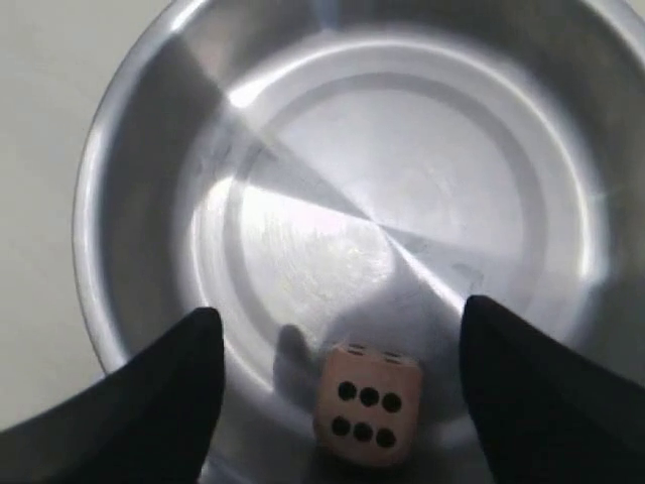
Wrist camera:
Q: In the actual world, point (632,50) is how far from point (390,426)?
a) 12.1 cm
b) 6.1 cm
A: a
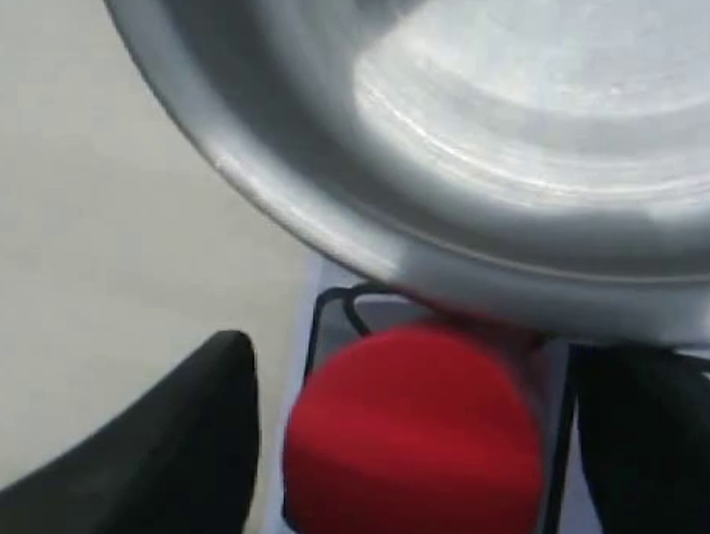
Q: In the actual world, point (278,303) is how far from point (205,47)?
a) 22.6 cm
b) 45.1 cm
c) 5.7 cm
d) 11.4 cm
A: c
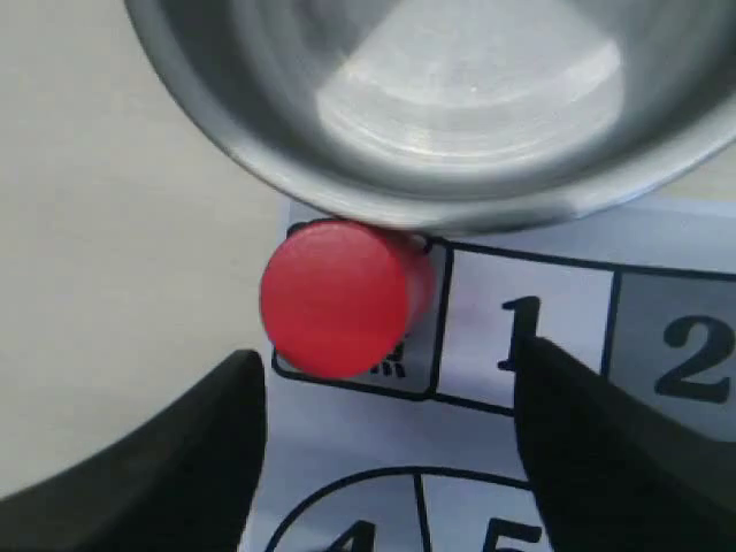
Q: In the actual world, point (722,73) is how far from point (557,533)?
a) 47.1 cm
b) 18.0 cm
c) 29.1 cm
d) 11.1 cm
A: d
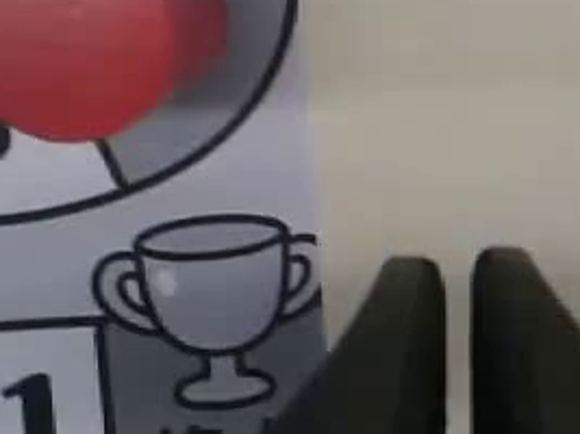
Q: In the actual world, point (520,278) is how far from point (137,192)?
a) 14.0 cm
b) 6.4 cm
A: a
